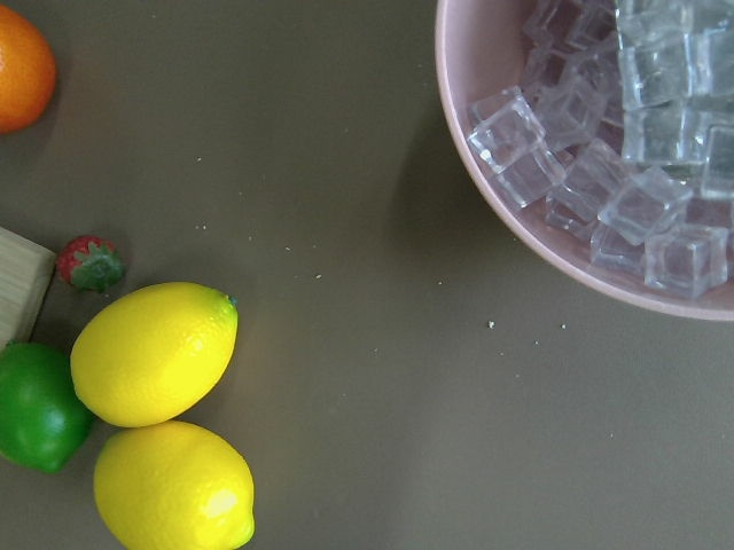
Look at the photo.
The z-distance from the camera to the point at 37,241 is 32.7cm.
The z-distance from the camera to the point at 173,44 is 31.2cm.
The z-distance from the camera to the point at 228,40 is 30.8cm.
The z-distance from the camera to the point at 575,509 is 28.7cm.
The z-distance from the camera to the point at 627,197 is 20.7cm.
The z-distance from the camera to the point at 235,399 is 31.2cm.
